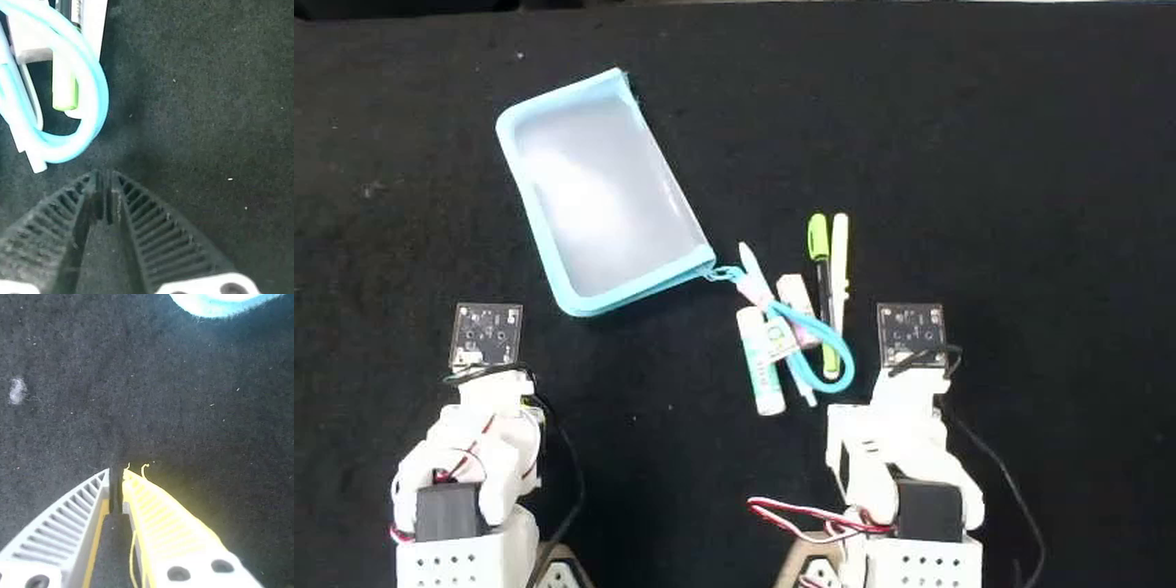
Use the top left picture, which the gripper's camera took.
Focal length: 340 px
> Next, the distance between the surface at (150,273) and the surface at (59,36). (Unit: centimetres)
Around 9.7 cm.
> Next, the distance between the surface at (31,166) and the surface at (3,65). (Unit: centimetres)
Around 4.6 cm.
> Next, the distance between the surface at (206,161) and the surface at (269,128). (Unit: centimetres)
Around 3.4 cm.
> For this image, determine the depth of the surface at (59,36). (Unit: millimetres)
Around 134 mm.
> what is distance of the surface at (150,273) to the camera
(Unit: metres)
Around 0.088 m.
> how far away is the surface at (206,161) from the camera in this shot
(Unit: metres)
Around 0.166 m.
